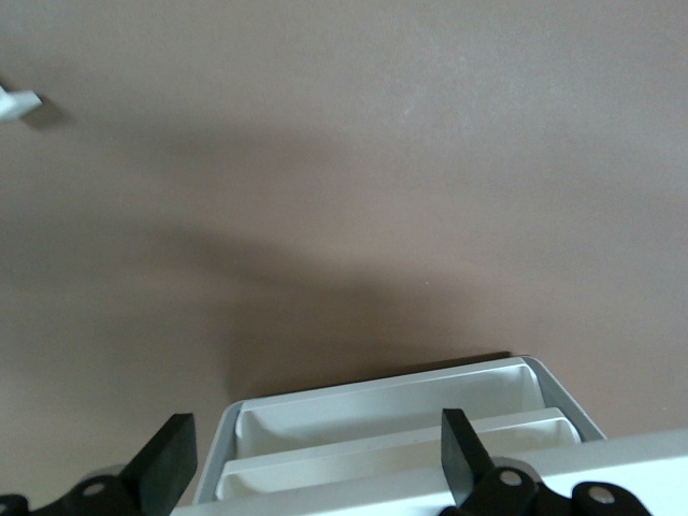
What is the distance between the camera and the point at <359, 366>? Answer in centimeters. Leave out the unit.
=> 37.2
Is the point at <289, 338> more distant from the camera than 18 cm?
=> Yes.
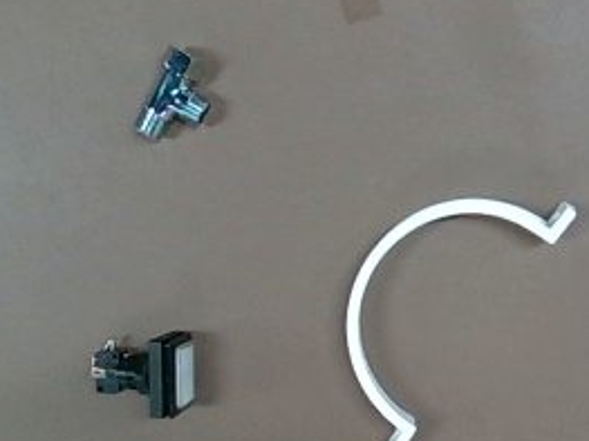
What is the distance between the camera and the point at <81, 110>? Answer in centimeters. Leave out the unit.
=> 58.1
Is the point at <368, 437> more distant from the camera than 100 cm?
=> No.
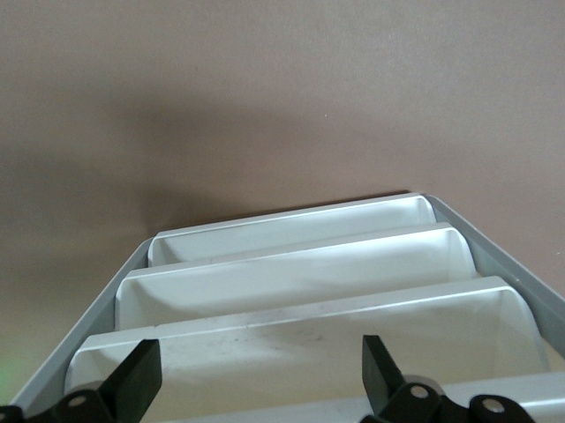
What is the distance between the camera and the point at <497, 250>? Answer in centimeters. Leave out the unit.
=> 21.9
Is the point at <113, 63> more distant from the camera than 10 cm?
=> Yes.
